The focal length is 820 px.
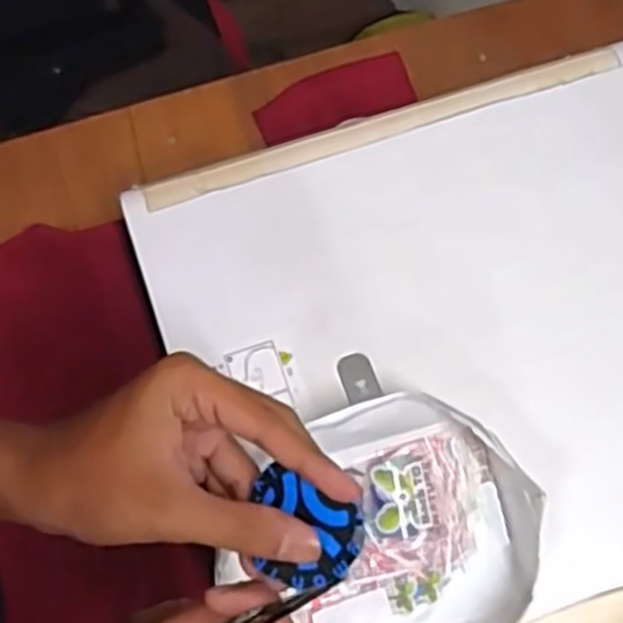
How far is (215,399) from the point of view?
36.7 centimetres

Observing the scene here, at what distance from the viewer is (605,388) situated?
0.607 meters

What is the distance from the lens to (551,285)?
2.034 feet

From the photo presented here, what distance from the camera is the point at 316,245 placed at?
611 mm

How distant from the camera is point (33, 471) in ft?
1.187

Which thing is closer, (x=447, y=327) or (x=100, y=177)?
(x=447, y=327)

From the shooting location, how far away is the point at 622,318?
0.618 metres

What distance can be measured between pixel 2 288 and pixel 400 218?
0.356m

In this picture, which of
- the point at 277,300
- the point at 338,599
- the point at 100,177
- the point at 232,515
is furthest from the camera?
the point at 100,177

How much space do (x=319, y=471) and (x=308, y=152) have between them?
335 mm

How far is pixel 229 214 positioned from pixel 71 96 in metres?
0.566

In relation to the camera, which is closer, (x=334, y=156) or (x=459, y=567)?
(x=459, y=567)

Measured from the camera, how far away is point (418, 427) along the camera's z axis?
57.2 centimetres

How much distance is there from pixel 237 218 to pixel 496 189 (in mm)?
202

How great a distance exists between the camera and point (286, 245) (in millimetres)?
610

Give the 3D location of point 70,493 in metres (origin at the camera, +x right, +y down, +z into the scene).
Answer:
(-0.104, 0.077, 0.359)

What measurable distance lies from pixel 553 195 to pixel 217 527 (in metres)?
0.409

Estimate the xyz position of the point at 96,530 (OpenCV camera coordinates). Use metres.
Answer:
(-0.092, 0.092, 0.358)

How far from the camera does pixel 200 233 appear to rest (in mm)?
604

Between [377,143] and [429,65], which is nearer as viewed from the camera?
[377,143]

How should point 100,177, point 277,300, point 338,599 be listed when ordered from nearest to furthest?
point 338,599 → point 277,300 → point 100,177

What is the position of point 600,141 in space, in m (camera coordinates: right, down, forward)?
(0.229, -0.136, 0.656)

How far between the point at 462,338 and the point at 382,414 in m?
0.101
